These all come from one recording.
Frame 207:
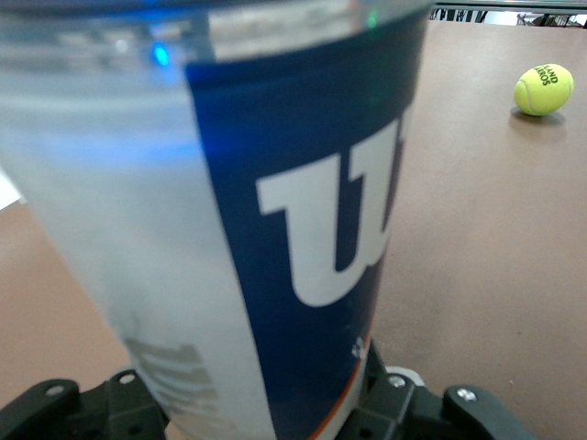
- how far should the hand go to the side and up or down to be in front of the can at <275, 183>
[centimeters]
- right 0.6 centimeters, up 7.8 centimeters
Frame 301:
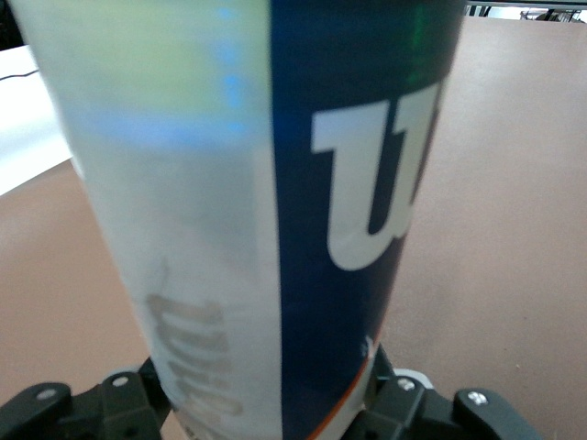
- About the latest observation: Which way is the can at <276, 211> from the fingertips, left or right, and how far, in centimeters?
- right 0.7 centimeters
